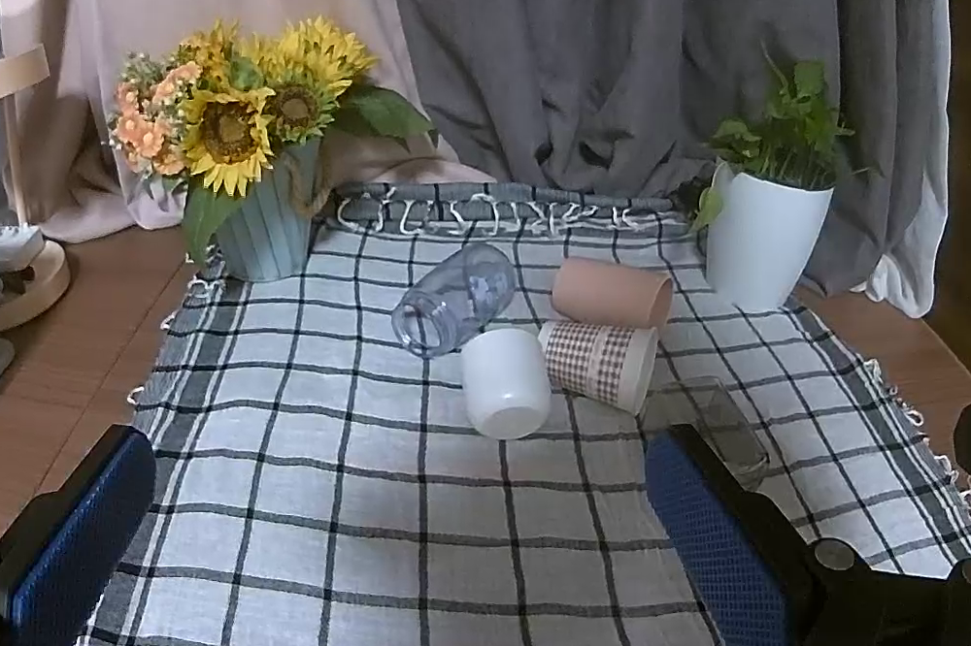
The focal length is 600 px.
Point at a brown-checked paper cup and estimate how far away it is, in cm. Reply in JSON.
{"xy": [598, 359], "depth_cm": 44.1}
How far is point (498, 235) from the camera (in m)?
0.719
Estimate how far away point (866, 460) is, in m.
0.369
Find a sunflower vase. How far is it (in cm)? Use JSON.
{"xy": [266, 223], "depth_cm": 59.8}
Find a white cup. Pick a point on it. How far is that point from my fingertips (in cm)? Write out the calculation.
Where the fingertips would meet: at (398, 414), depth ≈ 13.1 cm
White cup: at (503, 383), depth ≈ 41.8 cm
Ahead = object depth − fingertip depth = 41.8 − 13.1 = 28.7 cm
Right of the fingertips ≈ 7.5 cm
Down from the fingertips ≈ 5.4 cm
Distance = √(ahead² + right² + down²) = √(28.7² + 7.5² + 5.4²) = 30.2 cm
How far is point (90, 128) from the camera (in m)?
0.749
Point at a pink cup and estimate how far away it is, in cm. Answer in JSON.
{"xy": [610, 291], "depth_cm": 51.7}
